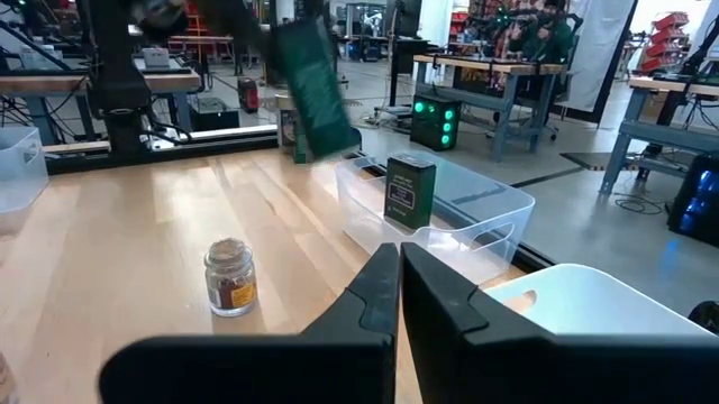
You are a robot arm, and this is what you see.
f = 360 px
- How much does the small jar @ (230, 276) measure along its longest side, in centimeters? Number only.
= 6.7
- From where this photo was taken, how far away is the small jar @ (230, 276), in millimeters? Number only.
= 299
